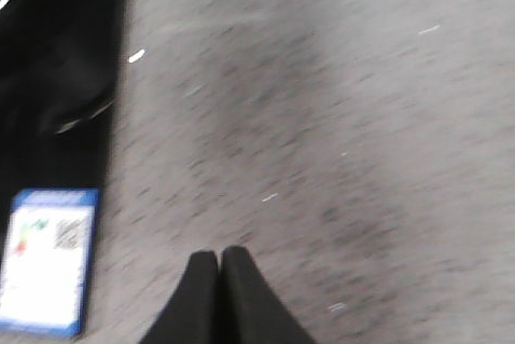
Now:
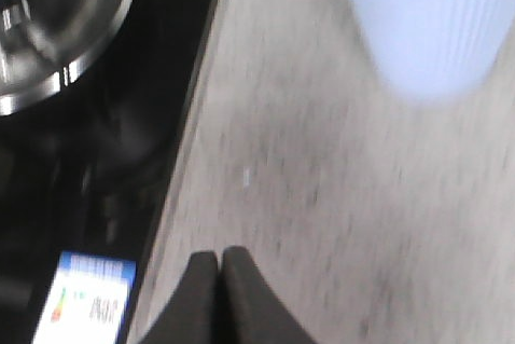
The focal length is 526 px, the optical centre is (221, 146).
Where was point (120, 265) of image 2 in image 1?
[81, 194]
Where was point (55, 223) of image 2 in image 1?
[7, 164]
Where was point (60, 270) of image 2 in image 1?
[19, 207]
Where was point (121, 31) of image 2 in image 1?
out of view
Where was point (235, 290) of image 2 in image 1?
on the gripper
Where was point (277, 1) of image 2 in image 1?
out of view
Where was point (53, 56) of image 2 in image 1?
out of view
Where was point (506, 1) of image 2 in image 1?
out of view
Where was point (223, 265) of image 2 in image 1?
on the gripper
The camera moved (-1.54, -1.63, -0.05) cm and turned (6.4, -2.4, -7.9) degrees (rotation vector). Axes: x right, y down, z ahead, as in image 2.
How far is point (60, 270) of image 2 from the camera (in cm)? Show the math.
Match in image 1: (19, 207)
Lens distortion: small
With the camera's turn undone = (19, 207) rotated by (-6.4, 2.4, 7.9) degrees = (30, 239)
Shift in y = 239 − 270 = -31 px
Pixels from centre = 239 − 146 = 93 px
Depth = (focal length × move down − pixels from centre × move ahead) ÷ shift = (526 × (-1.63) − 93 × (-0.05)) ÷ (-31) = (-857.38 − (-4.65)) ÷ (-31) = -852.73 ÷ (-31) = 27.5 cm
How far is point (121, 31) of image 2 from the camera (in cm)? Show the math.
Match in image 1: out of view, so can't triangulate
Estimated depth ≈ 35.0 cm
